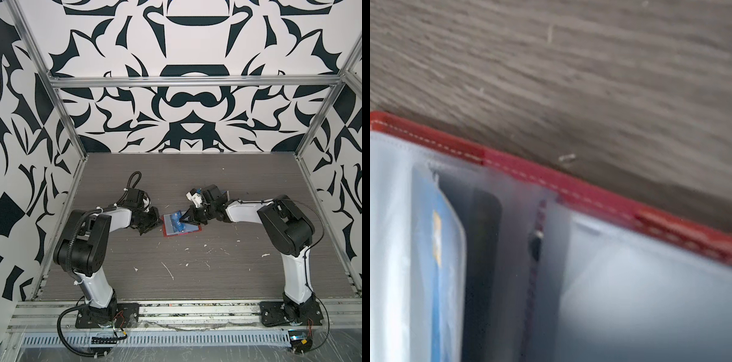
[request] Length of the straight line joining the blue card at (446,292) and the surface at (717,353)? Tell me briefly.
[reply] Straight line: 6cm.
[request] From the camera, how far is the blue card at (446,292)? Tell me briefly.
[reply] 10cm, roughly.
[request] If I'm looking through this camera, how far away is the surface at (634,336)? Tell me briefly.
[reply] About 8cm from the camera.
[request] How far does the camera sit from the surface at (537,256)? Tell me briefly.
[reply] 10cm.
